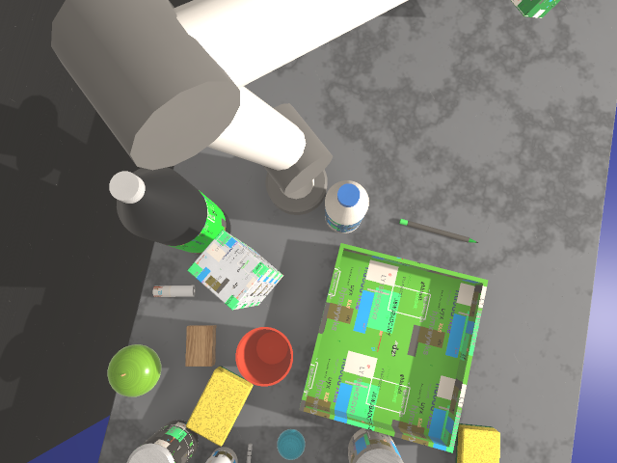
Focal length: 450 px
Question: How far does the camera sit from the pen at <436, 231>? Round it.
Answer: ~0.73 meters.

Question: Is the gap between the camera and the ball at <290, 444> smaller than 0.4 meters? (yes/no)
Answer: No.

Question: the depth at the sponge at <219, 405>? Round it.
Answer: ~0.68 meters.

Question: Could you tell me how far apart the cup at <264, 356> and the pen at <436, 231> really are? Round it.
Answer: ~0.34 meters.

